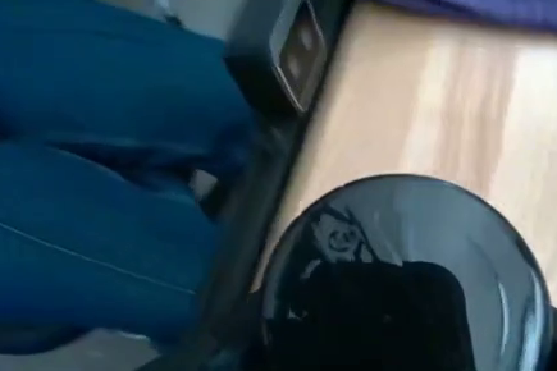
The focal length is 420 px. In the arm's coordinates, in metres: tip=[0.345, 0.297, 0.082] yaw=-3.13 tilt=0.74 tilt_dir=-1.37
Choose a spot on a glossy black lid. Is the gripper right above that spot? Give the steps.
Glossy black lid: at (398, 310)
Spot straight below the gripper: (380, 296)
Gap right in the image ~ 0.006 m
Gap up in the image ~ -0.011 m
Image right, in the arm's axes = (cos(yaw), sin(yaw)) = (cos(-3.13), sin(-3.13)) = (-1.000, -0.012)
Image up, in the arm's axes = (-sin(yaw), cos(yaw)) = (0.012, -1.000)
Move = gap right * image right + gap up * image up = 0.006 * (-1.000, -0.012) + (-0.011) * (0.012, -1.000) = (-0.006, 0.011) m
Goal = tip + move = (0.345, 0.297) + (-0.006, 0.011) = (0.339, 0.308) m
Length of the move = sqrt((-0.006)**2 + 0.011**2) = 0.013 m
Lined up (within 0.02 m)? 0.013 < 0.02, so yes
